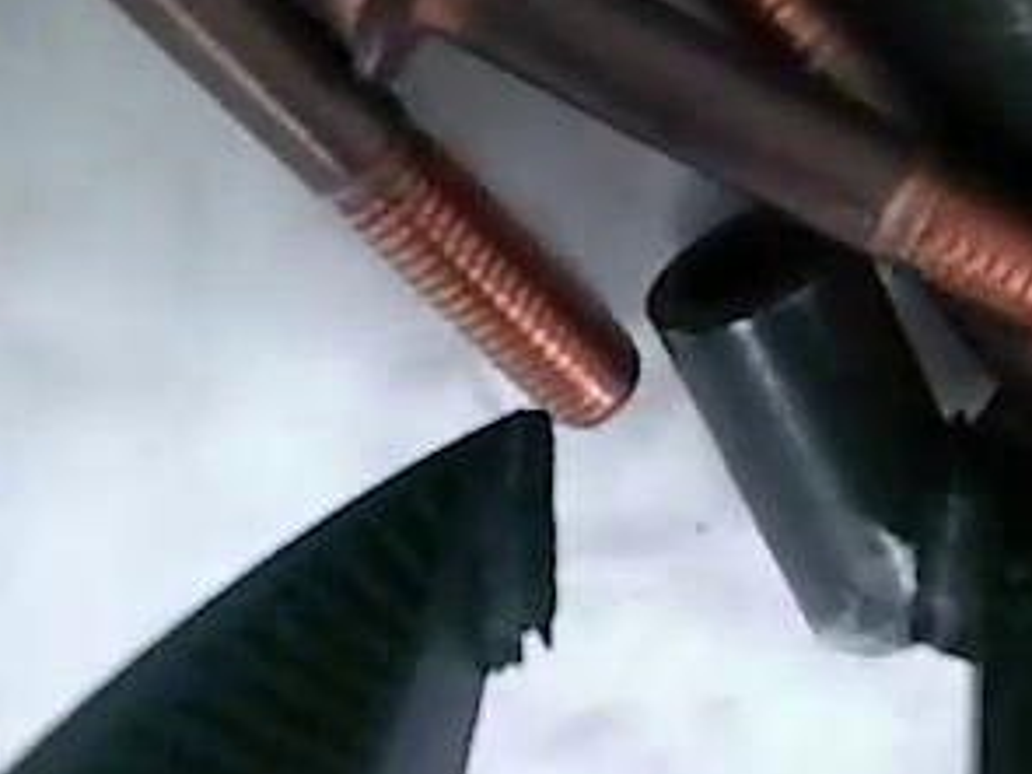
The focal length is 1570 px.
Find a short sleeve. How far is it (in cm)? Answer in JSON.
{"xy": [820, 404], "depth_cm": 14.0}
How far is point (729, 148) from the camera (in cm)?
13.0
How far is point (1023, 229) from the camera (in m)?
0.13
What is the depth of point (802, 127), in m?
0.13
